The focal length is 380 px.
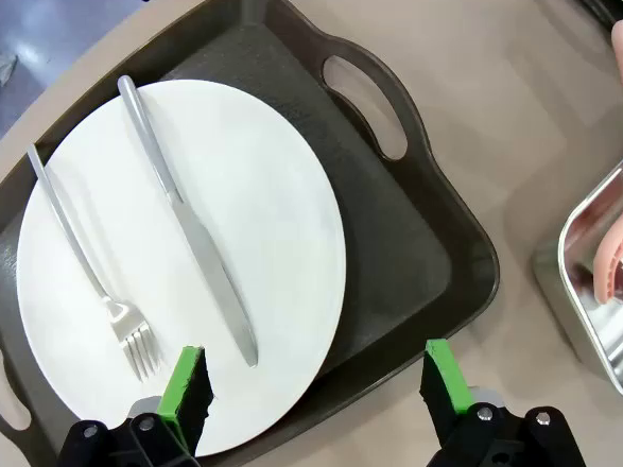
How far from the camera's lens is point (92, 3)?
1.370 m

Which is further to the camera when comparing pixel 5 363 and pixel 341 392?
pixel 5 363

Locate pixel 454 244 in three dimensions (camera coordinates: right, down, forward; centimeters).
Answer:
(8.7, 0.6, 22.4)

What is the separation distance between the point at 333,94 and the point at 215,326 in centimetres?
17.4

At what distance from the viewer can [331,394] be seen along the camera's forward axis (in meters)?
0.211

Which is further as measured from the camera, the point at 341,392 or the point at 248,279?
the point at 248,279

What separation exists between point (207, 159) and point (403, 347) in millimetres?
168

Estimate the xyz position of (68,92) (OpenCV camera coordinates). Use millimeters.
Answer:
(-225, -133, 292)

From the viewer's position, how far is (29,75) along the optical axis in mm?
1357

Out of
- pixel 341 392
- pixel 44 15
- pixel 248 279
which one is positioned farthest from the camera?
pixel 44 15

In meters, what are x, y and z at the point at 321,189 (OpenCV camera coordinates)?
(0.006, -0.026, 0.228)

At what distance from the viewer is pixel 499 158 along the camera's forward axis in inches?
9.47

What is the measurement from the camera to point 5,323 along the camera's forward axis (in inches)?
10.31

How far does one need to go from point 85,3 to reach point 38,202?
70.27 inches

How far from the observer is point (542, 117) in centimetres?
24.1

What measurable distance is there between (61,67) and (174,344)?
1696mm

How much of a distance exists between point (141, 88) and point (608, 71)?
0.381 meters

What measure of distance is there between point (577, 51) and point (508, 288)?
0.214 metres

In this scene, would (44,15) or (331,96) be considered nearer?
(331,96)

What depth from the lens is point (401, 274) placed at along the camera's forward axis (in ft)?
0.764

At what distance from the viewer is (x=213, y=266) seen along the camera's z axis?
0.774ft

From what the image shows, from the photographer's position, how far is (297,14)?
24.6 centimetres

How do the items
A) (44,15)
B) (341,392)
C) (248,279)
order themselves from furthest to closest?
(44,15) > (248,279) > (341,392)
